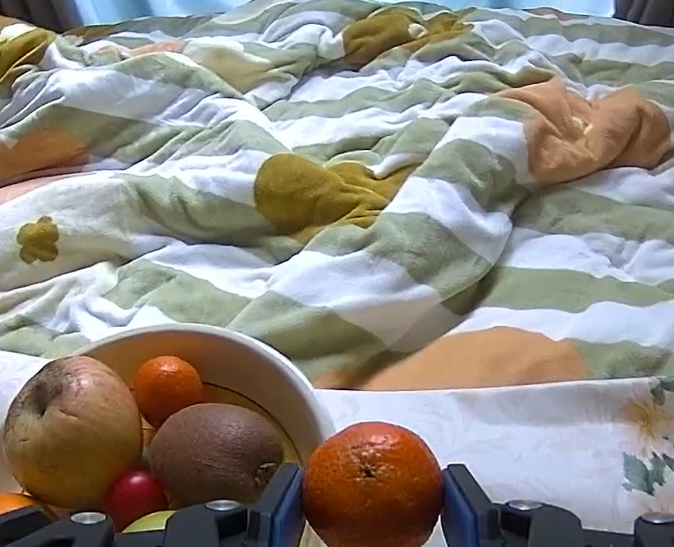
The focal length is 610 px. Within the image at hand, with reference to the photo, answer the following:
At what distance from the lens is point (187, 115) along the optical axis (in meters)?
0.85

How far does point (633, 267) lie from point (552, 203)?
0.418ft

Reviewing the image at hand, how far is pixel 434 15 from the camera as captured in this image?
3.533ft

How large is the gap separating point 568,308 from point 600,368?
0.10 meters

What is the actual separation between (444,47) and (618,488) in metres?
0.80

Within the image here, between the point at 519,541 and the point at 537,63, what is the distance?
859 millimetres

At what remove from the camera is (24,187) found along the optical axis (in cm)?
79.9

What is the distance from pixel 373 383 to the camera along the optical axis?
0.50 meters

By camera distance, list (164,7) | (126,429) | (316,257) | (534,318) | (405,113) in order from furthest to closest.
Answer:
(164,7) > (405,113) > (316,257) > (534,318) > (126,429)

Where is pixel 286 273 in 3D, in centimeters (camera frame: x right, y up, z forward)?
(-4.7, 0.0, 57.7)

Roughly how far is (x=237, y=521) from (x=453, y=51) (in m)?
0.92

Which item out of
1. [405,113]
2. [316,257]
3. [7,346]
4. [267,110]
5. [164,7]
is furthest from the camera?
[164,7]

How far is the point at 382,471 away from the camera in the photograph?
0.12m

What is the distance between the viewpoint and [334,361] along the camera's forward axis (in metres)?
0.51

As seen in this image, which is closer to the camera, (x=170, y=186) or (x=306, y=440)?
(x=306, y=440)

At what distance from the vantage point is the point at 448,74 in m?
0.86

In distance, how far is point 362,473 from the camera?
0.380 ft

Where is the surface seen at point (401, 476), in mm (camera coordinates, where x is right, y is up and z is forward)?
(13, -40, 116)

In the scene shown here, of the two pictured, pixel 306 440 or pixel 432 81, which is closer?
pixel 306 440

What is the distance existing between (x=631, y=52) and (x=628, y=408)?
0.82 metres

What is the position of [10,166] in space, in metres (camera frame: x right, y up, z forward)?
(-0.494, 0.171, 0.832)

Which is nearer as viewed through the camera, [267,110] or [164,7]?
[267,110]

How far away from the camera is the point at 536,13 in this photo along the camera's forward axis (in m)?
1.03
